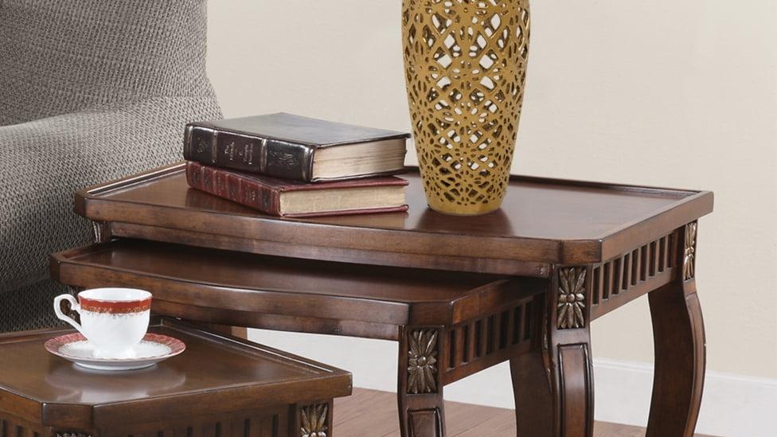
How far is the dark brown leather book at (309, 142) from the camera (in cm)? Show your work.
Opposite edges: (185, 130), (403, 166)
True size ≈ 20.8 cm
Size in pixels = √((403 − 185)² + (166 − 130)²) = 221 px
Focal length ≈ 4040 px
Depth = focal length × true size ÷ size in pixels = 4040 × 20.8 ÷ 221 = 380.2 cm
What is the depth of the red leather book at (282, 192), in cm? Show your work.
Opposite edges: (189, 186), (407, 202)
True size ≈ 20.3 cm
Size in pixels = √((407 − 189)² + (202 − 186)²) = 219 px
Depth = focal length × true size ÷ size in pixels = 4040 × 20.3 ÷ 219 = 374.5 cm
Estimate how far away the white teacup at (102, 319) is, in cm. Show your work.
Opposite edges: (54, 311), (150, 311)
True size ≈ 8.5 cm
Size in pixels = 150 − 54 = 96 px
Depth = focal length × true size ÷ size in pixels = 4040 × 8.5 ÷ 96 = 357.7 cm
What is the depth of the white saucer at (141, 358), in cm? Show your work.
Opposite edges: (45, 347), (186, 347)
True size ≈ 12.4 cm
Size in pixels = 186 − 45 = 141 px
Depth = focal length × true size ÷ size in pixels = 4040 × 12.4 ÷ 141 = 355.3 cm
